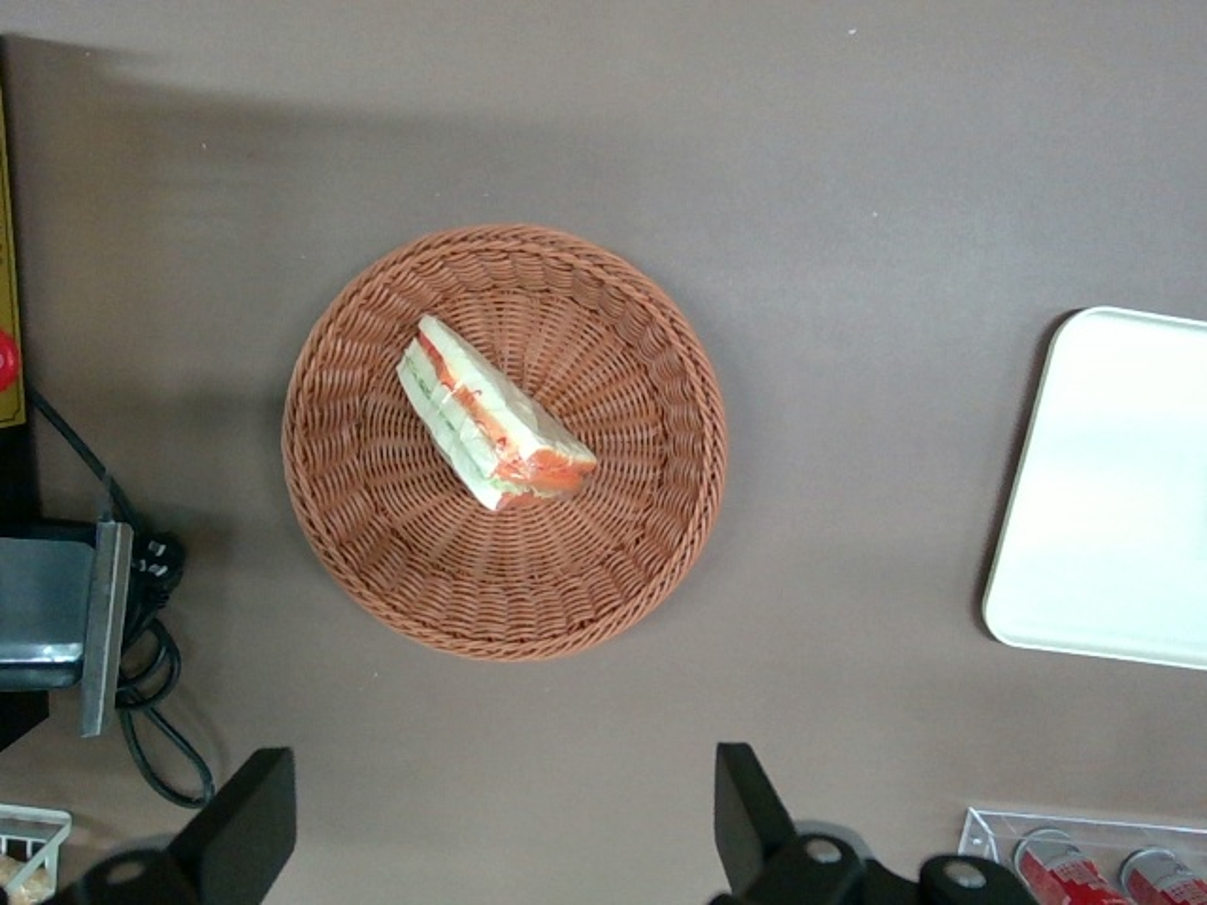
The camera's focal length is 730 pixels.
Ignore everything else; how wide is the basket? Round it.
Roughly 11 inches
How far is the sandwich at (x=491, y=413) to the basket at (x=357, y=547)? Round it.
Roughly 6 inches
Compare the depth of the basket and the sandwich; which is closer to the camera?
The sandwich
